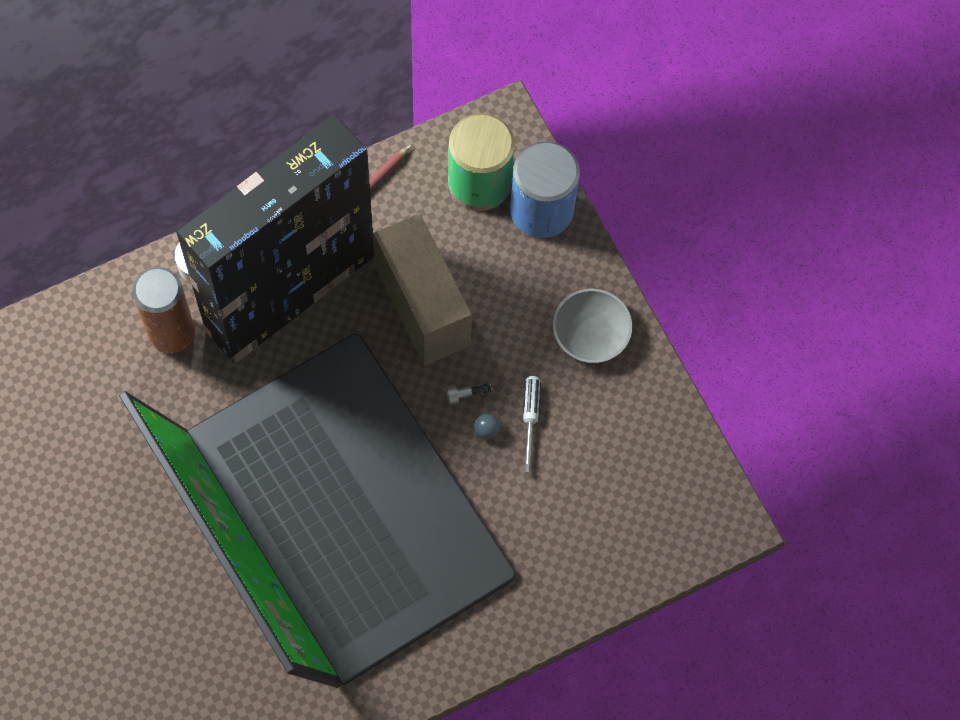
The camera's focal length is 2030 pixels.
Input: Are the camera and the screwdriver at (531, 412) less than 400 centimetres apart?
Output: yes
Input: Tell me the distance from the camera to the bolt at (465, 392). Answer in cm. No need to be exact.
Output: about 227 centimetres
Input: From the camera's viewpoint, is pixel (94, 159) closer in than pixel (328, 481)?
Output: no
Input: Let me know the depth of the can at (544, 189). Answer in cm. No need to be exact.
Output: about 225 centimetres
